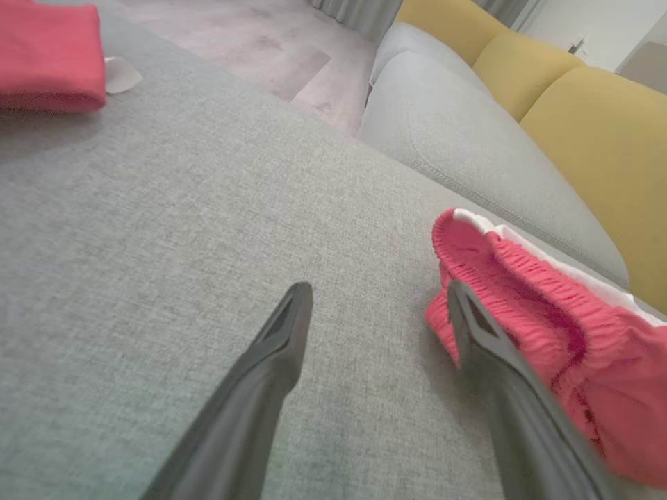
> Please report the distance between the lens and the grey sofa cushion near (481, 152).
58.4 cm.
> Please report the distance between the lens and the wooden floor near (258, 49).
156.8 cm.
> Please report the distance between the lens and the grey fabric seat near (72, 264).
12.4 cm.
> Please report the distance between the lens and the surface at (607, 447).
12.9 cm.
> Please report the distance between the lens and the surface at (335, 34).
267.7 cm.
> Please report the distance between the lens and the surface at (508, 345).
7.5 cm.
